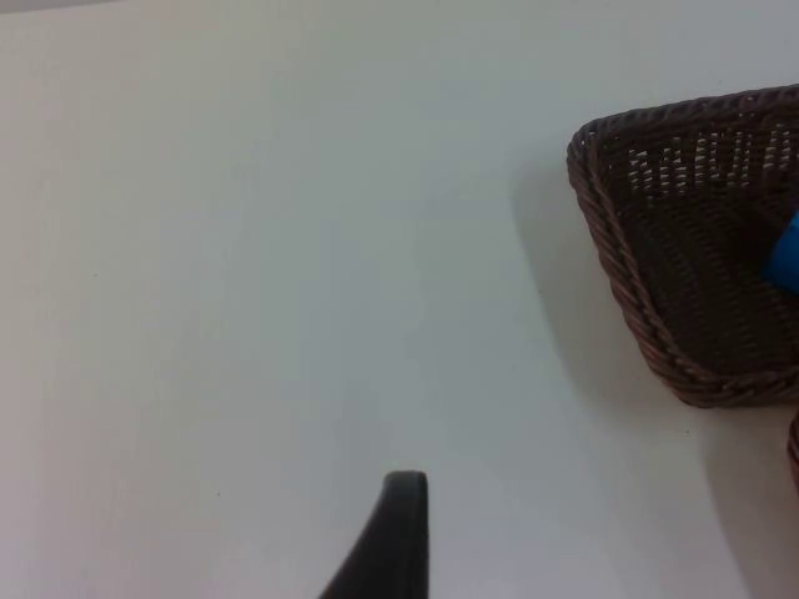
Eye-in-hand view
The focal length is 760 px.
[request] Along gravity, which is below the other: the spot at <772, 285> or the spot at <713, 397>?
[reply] the spot at <772, 285>
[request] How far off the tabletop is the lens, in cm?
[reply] approx. 39.9 centimetres
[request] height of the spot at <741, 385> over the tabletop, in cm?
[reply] approx. 7.0 centimetres
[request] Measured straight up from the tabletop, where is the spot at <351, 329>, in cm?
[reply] approx. 0.0 centimetres
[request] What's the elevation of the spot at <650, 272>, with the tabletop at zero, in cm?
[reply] approx. 1.6 centimetres
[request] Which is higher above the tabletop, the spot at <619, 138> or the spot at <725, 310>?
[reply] the spot at <619, 138>
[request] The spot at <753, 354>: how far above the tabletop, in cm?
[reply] approx. 1.8 centimetres
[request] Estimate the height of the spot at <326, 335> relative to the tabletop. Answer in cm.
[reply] approx. 0.0 centimetres
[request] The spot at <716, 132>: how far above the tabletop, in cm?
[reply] approx. 5.7 centimetres
